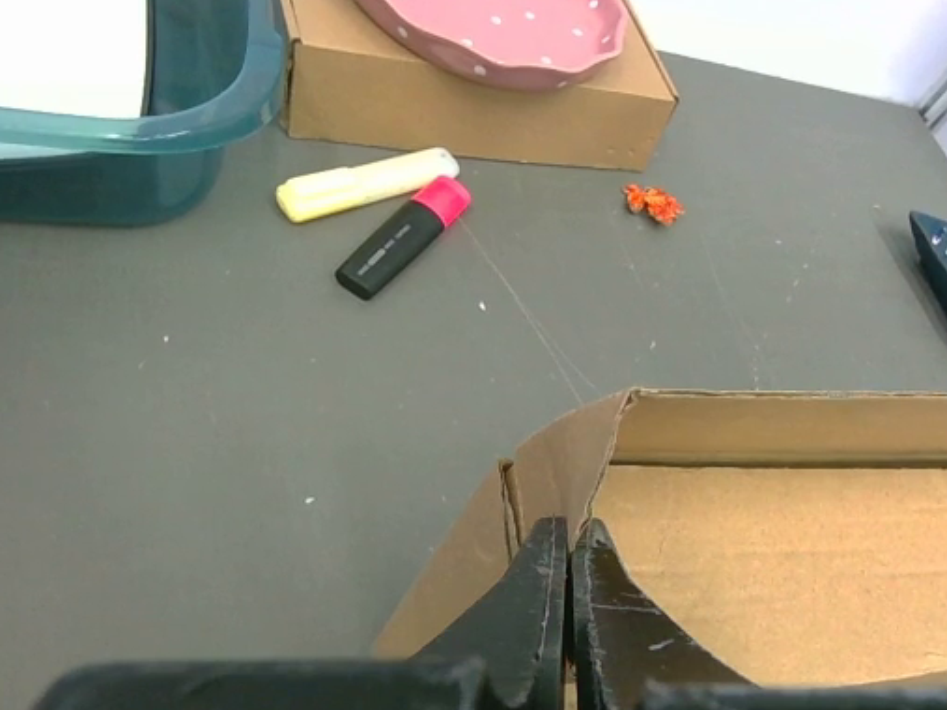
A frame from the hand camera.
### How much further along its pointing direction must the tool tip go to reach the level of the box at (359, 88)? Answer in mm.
Around 350 mm to go.

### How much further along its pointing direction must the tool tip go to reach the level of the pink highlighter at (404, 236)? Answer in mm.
Around 276 mm to go.

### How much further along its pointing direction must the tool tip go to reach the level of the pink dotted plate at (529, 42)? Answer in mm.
Around 406 mm to go.

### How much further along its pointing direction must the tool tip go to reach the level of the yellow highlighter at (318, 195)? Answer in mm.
Around 285 mm to go.

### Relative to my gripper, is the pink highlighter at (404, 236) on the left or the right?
Left.

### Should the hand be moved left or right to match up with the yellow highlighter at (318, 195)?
Left.

